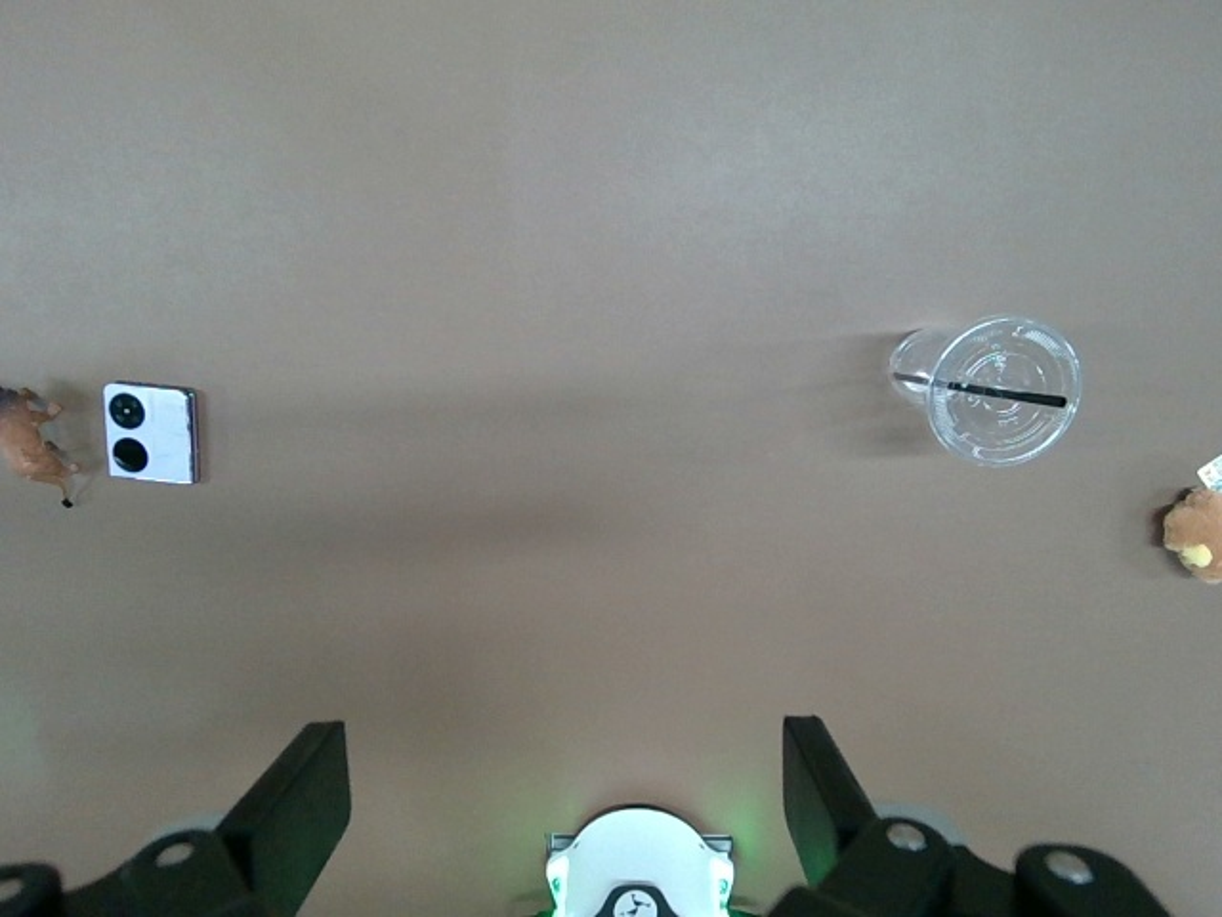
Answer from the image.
Q: how far away is the lion from the camera in this shot
A: Roughly 63.7 centimetres.
Q: Quick check: width of the phone?
A: Roughly 8.2 centimetres.
Q: I want to know how far the phone is from the camera.
A: Roughly 64.0 centimetres.
